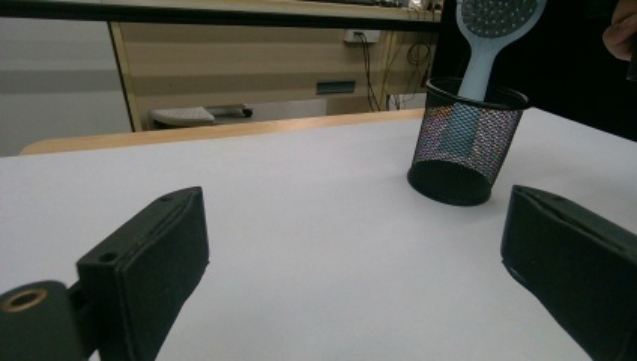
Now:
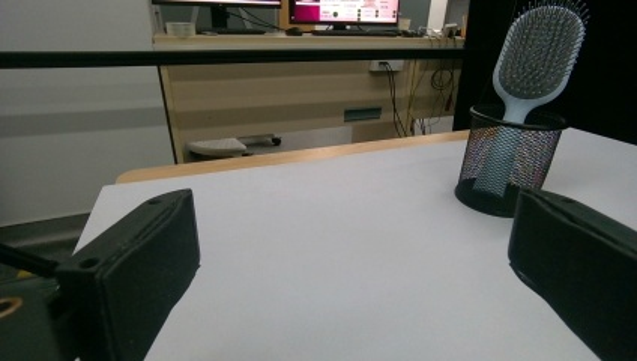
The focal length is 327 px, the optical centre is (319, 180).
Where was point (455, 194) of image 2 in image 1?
[407, 178]
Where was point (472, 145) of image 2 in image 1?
[427, 123]
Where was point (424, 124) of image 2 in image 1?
[398, 100]
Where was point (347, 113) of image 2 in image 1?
[320, 86]
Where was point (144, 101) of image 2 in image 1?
[94, 63]
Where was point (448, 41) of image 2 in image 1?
[427, 14]
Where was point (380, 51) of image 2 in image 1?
[355, 20]
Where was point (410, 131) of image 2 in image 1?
[385, 107]
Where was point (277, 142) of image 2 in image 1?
[248, 113]
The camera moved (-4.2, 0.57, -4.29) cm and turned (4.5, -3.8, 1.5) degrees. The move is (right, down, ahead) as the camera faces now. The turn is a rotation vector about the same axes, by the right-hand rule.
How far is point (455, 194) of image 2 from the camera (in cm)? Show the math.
In image 1: (407, 178)
Lens distortion: small
Corrected for the turn = (407, 178) rotated by (-4.5, 3.8, -1.5) degrees = (431, 201)
Parallax in x = 431 − 455 = -24 px
Pixels from centre = 431 − 319 = 112 px
Depth = (focal length × move right − pixels from centre × move ahead) ÷ parallax = (327 × (-4.2) − 112 × (-4.29)) ÷ (-24) = (-1373.4 − (-480.48)) ÷ (-24) = -892.92 ÷ (-24) = 37.2 cm
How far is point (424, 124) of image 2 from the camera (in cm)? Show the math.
In image 1: (398, 100)
Lens distortion: small
Corrected for the turn = (398, 100) rotated by (-4.5, 3.8, -1.5) degrees = (418, 123)
Parallax in x = 418 − 424 = -6 px, too small to triangulate
Depth ≈ 178.8 cm
